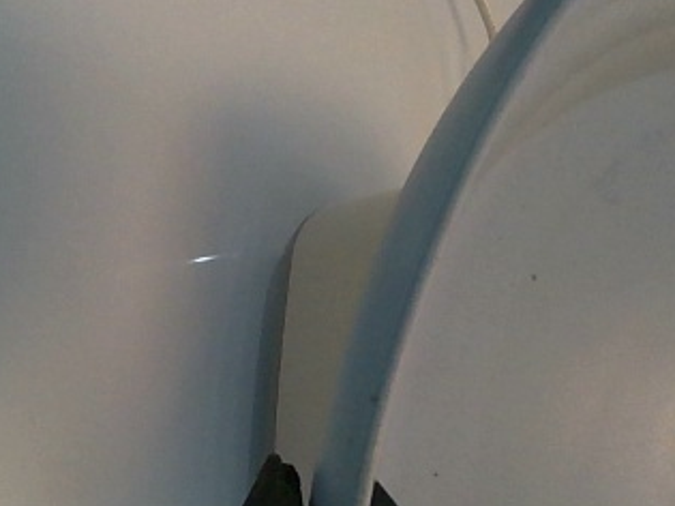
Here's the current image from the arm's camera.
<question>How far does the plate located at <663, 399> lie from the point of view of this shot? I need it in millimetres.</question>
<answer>Around 151 millimetres.</answer>
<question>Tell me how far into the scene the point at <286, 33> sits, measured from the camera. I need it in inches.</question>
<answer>About 19.7 inches.</answer>
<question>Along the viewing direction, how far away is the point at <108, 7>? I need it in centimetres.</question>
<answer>Approximately 42.8 centimetres.</answer>
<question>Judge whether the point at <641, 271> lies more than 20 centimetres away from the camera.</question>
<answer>No</answer>
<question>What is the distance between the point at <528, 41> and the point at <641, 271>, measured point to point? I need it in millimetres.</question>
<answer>approx 68 millimetres</answer>
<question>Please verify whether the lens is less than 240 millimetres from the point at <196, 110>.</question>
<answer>No</answer>
